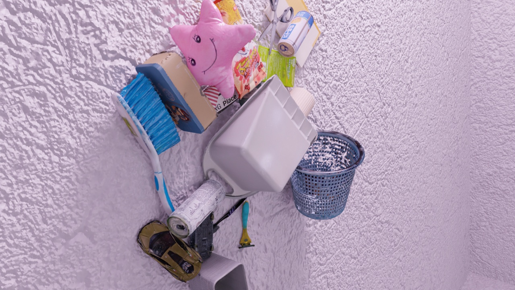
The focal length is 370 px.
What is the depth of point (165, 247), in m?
0.751
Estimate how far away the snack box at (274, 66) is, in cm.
97.0
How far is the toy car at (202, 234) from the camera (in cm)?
84.9
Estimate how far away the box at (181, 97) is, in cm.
72.9
